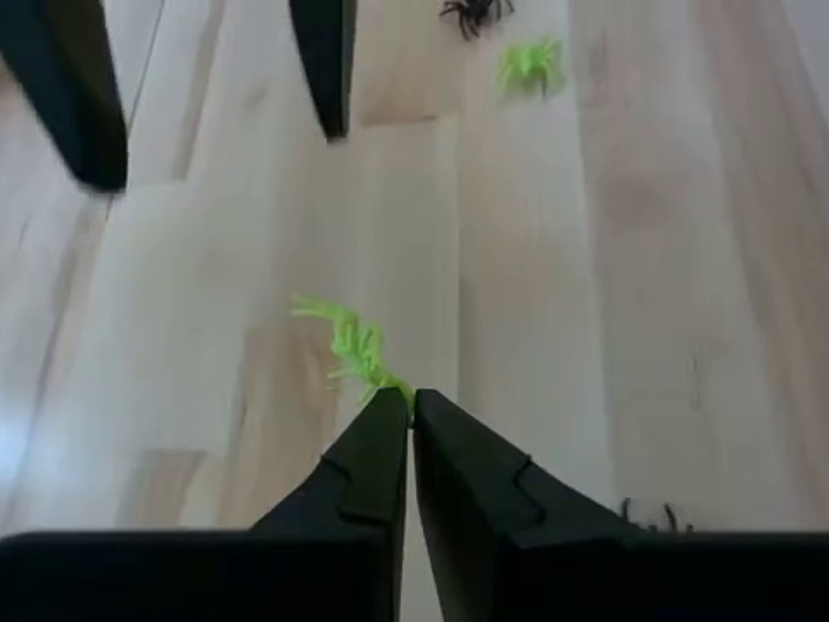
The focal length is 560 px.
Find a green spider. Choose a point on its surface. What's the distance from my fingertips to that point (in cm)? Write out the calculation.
Where the fingertips would meet: pixel (410, 414), depth ≈ 11.0 cm
Green spider: pixel (529, 66), depth ≈ 22.4 cm
Ahead = object depth − fingertip depth = 22.4 − 11.0 = 11.4 cm
Right of the fingertips ≈ 5.8 cm
Down from the fingertips ≈ -11.9 cm
Distance = √(ahead² + right² + down²) = √(11.4² + 5.8² + (-11.9)²) = 17.5 cm
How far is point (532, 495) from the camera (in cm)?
6.5
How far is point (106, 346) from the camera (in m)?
0.247
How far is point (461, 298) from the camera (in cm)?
20.2
